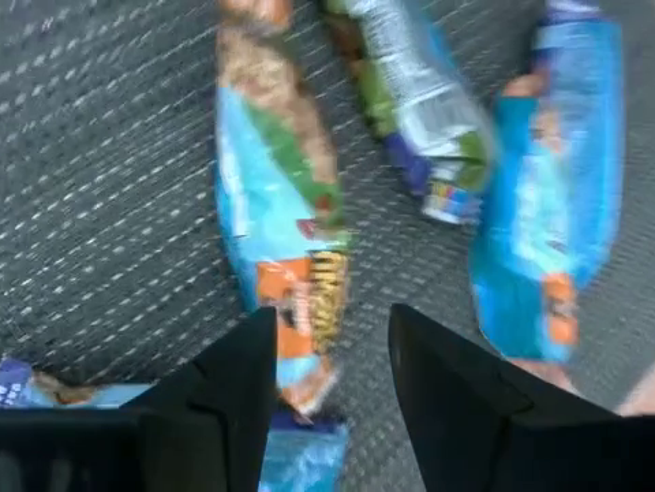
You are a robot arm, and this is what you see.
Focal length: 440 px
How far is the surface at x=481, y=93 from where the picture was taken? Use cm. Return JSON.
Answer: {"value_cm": 19.7}
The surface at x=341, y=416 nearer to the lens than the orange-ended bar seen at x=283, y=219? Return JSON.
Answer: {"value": false}
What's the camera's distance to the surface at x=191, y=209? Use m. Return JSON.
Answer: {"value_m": 0.144}
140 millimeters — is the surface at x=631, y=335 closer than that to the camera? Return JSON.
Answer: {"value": false}
